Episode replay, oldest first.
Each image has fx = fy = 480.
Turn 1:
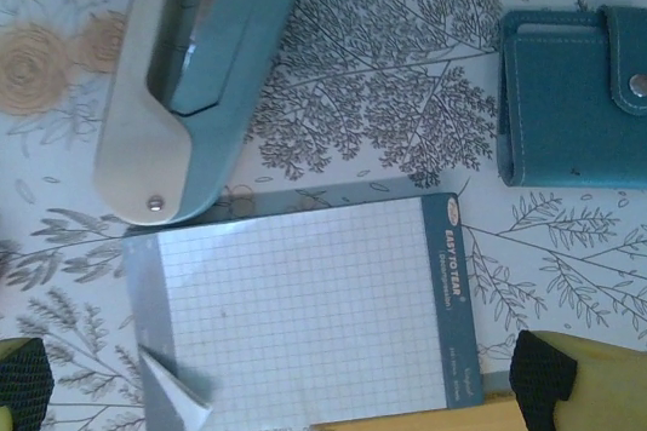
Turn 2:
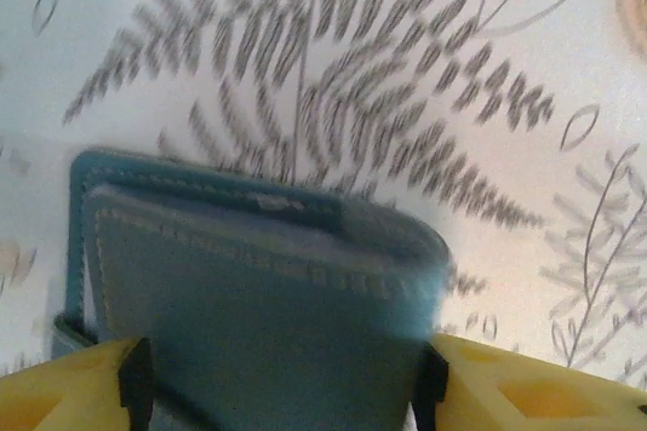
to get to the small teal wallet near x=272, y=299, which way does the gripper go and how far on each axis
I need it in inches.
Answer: Left: 0.1 inches, then up: 0.8 inches, then back: 0.3 inches
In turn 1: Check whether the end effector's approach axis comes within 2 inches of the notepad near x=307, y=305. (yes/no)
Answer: No
